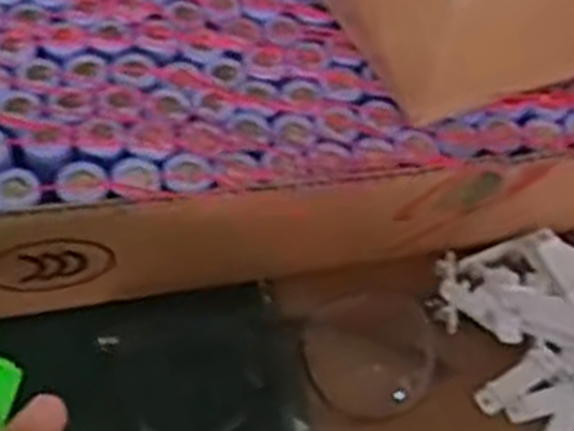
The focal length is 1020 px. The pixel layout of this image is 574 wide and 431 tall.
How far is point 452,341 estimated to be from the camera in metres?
0.418

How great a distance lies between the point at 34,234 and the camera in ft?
1.171

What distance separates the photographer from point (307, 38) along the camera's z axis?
0.425m

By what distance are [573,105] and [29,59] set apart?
0.221 m

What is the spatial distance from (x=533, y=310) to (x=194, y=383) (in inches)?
5.60

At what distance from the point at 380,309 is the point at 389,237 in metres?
0.032

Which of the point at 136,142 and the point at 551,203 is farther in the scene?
the point at 551,203

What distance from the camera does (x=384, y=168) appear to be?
38.7 centimetres

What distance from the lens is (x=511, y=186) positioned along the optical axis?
0.402 m

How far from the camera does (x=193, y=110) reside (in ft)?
1.283

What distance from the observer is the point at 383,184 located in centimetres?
38.8

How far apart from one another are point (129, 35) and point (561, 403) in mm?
226

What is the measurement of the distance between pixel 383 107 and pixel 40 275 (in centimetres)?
14.8

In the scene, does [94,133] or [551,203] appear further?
[551,203]

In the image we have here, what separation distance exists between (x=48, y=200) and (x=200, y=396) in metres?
0.096

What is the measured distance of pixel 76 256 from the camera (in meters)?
0.380

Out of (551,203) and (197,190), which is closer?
(197,190)

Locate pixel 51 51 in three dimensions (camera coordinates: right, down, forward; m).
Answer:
(-0.094, -0.065, 0.402)

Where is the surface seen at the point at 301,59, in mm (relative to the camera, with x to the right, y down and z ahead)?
(6, -64, 418)

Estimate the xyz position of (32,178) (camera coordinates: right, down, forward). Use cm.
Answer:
(-8.9, -1.3, 35.8)

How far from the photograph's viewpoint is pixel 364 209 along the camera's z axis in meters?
0.400
